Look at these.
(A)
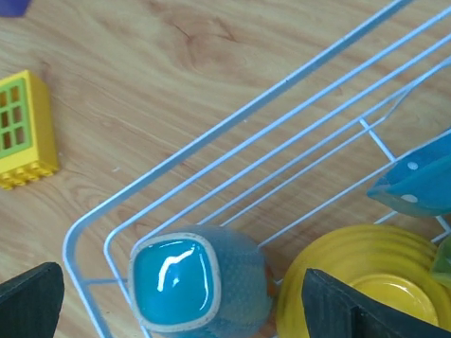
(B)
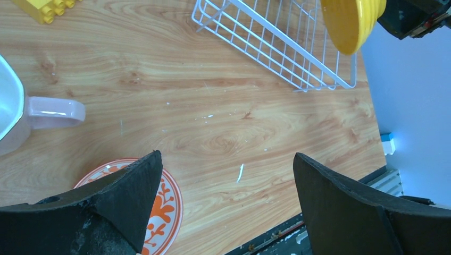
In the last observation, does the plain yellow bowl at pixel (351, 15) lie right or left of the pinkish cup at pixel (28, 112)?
right
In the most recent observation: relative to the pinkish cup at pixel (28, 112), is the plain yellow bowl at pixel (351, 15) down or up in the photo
up
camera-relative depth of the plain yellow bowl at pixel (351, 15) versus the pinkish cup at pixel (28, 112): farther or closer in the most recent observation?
farther
